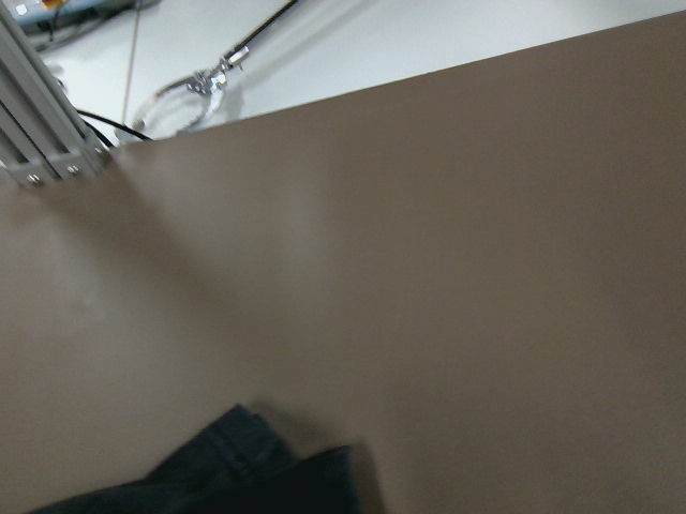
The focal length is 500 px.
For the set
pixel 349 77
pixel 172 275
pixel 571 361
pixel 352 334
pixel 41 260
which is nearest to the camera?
pixel 571 361

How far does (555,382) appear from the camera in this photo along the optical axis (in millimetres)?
257

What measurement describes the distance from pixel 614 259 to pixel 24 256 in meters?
0.403

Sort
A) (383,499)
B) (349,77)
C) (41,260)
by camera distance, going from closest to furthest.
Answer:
1. (383,499)
2. (41,260)
3. (349,77)

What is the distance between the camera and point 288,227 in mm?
349

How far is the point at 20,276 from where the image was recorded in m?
0.354

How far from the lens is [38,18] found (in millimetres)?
703

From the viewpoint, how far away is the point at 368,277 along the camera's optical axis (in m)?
0.314

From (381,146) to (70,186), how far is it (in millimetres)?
251

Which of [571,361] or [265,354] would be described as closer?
[571,361]

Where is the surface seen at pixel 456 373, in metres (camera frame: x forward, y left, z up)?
(0.269, -0.061, -0.064)

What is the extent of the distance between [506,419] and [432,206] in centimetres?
15.0

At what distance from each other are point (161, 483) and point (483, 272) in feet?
0.702

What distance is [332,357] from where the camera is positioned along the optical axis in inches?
11.25

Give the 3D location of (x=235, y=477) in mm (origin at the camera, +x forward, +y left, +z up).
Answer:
(246, 54, -110)

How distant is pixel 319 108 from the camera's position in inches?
16.49

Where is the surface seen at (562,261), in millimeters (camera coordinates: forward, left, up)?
(300, -132, -4)

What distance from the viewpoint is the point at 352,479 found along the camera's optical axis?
242mm

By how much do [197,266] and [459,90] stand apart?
25.3 cm

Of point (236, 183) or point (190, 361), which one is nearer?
point (190, 361)

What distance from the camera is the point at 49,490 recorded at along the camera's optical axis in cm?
26.3

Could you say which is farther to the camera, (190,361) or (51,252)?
(51,252)

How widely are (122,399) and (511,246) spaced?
0.253 metres
